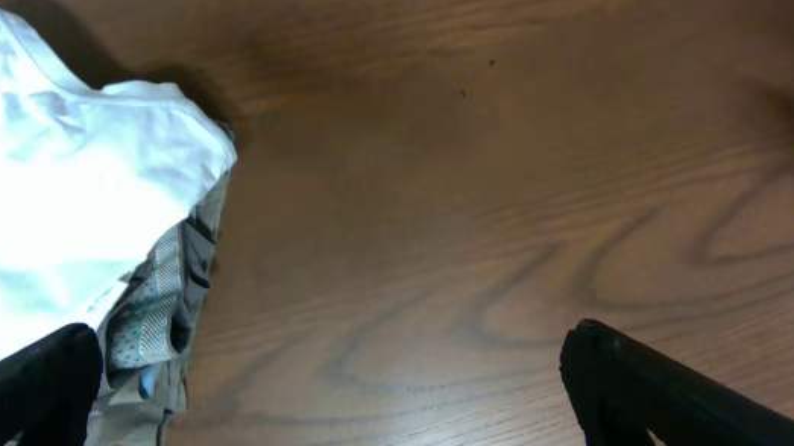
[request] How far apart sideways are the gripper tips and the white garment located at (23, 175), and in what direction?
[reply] 19.7 cm to the left.
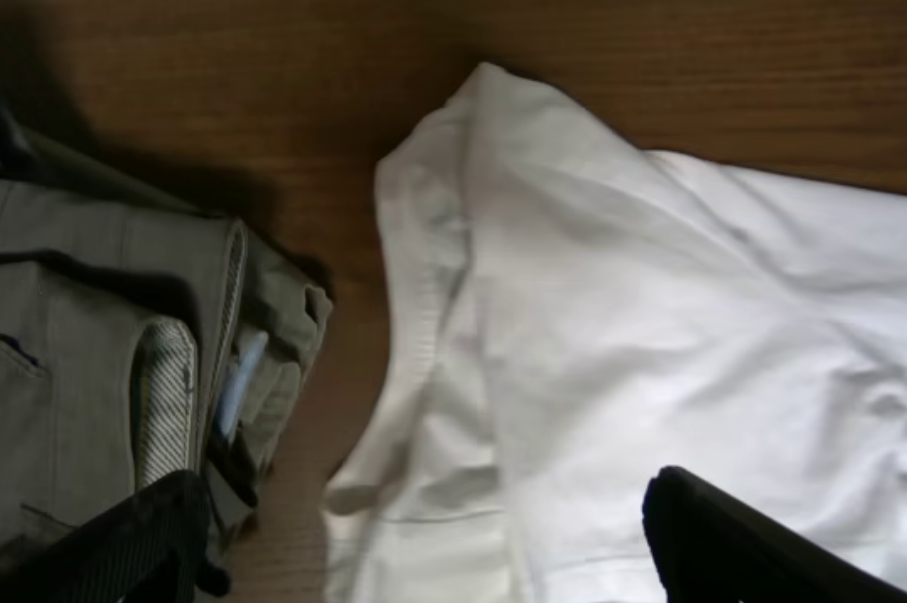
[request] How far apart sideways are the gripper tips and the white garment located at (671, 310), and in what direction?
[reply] 11.7 cm to the right.
